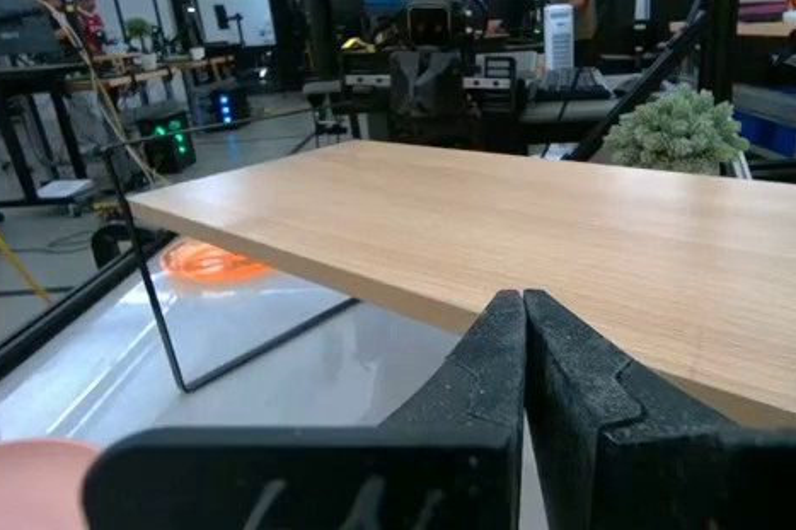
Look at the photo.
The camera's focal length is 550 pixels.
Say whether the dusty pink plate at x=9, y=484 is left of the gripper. yes
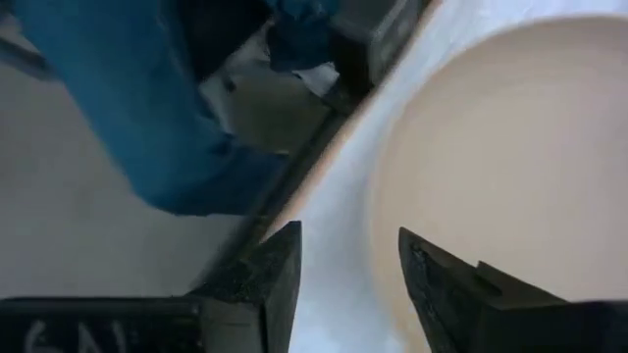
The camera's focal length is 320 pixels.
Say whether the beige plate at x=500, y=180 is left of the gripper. no
